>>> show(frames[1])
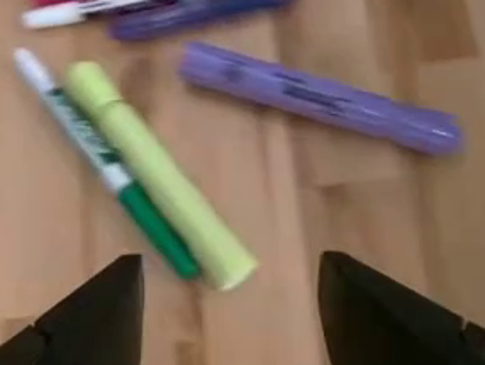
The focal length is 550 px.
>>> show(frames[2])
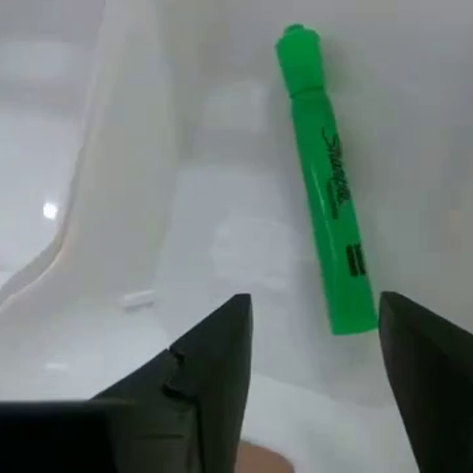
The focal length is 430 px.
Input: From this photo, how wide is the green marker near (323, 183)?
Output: around 1.5 centimetres
